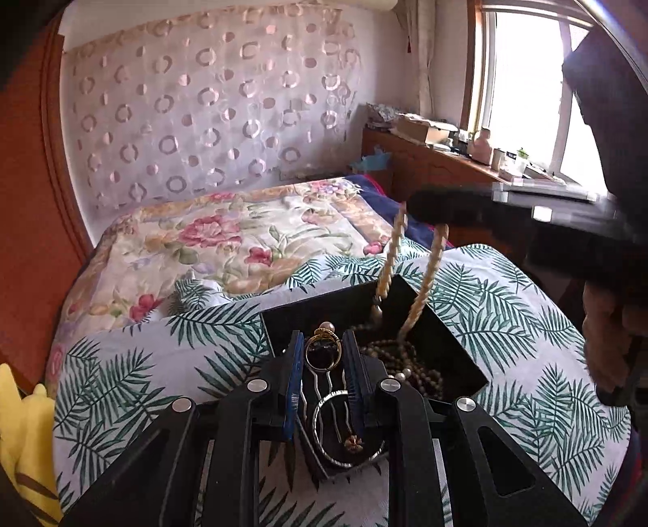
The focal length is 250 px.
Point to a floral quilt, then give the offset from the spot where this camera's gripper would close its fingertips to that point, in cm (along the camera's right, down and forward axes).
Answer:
(243, 235), offset (-29.7, -18.4, 75.7)

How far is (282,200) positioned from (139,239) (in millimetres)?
682

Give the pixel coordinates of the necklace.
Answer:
(425, 284)

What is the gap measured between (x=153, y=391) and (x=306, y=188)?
120.9 centimetres

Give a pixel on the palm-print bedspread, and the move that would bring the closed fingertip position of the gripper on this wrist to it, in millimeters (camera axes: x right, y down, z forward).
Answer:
[506,324], offset (228, 26, 113)

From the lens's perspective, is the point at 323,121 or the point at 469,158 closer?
the point at 469,158

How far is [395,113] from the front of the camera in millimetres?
1592

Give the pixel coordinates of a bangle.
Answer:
[324,438]

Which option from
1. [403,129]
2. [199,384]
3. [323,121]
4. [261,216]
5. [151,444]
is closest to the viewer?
[151,444]

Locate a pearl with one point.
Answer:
(324, 345)

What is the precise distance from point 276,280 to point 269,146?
146.4cm

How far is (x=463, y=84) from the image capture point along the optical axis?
121.7cm

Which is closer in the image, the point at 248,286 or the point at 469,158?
the point at 248,286

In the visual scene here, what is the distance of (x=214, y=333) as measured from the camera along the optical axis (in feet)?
0.746

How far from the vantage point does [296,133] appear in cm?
171.0

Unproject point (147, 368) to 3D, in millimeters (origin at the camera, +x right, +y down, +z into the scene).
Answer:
(-171, 90, 186)

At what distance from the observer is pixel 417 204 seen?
0.114 metres

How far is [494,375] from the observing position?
0.194m

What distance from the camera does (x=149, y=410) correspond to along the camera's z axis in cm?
15.5

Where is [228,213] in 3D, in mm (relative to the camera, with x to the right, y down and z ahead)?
(-426, -278, 1037)

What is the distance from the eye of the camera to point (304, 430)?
12.1 cm

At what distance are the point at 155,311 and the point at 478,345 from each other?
2.298ft

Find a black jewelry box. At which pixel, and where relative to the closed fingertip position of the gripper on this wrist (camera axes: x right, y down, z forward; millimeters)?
(442, 345), offset (94, 20, 46)
